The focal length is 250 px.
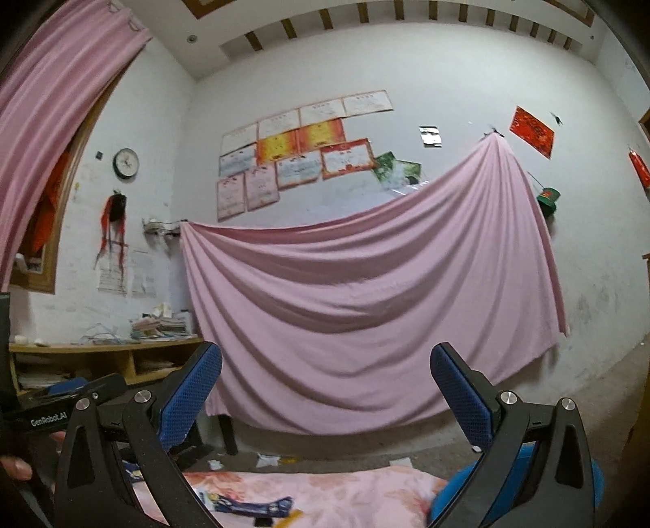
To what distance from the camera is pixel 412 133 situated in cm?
116.1

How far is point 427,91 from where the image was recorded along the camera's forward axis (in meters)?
1.180

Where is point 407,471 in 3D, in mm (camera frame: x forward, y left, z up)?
(281, -135, -317)

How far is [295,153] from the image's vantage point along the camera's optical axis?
130.4 centimetres

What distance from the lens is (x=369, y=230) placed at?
1079 mm

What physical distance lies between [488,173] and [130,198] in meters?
1.981

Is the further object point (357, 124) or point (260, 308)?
point (357, 124)

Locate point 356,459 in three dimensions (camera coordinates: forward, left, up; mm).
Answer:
(958, -169, -926)

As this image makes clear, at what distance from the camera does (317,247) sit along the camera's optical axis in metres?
1.114

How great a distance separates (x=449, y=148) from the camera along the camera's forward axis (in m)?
1.099

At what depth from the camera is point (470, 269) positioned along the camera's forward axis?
3.148 ft

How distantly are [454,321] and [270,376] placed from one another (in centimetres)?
83.2

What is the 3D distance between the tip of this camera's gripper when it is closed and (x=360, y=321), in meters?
0.931

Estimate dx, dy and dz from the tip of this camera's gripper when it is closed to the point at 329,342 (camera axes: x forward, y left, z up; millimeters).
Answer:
(916, -30, -271)

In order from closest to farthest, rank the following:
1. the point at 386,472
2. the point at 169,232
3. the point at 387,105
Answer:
the point at 386,472, the point at 387,105, the point at 169,232

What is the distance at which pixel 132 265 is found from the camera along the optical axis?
1.103m

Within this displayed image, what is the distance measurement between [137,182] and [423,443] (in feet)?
7.051

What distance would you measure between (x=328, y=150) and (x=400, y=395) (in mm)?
1263

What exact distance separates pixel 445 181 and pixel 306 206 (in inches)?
27.79

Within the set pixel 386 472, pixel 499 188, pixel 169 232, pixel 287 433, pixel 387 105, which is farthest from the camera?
pixel 169 232

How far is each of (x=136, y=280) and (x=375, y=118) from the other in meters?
1.641

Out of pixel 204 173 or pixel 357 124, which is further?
pixel 204 173

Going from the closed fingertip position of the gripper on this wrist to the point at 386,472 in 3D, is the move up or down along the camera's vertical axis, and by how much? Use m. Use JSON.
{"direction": "down", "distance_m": 0.270}

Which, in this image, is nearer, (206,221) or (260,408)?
(260,408)

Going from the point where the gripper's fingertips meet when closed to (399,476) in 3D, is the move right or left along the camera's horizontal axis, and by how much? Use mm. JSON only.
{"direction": "right", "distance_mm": 114}

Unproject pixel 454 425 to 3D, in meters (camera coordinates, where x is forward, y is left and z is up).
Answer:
(0.896, -0.626, -0.732)

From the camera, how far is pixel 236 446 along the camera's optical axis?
3.609ft
